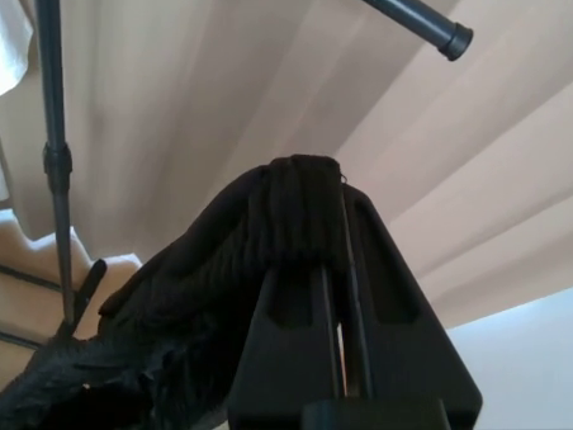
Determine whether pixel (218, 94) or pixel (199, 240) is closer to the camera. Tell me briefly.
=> Pixel (199, 240), by the look of it.
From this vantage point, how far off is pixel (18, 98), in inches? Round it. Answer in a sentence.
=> The depth is 29 inches.
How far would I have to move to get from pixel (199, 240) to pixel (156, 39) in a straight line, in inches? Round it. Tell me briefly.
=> About 22 inches.
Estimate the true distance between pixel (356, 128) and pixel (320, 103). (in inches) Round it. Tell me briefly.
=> Close to 3 inches.
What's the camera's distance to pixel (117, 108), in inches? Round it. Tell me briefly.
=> About 28 inches from the camera.
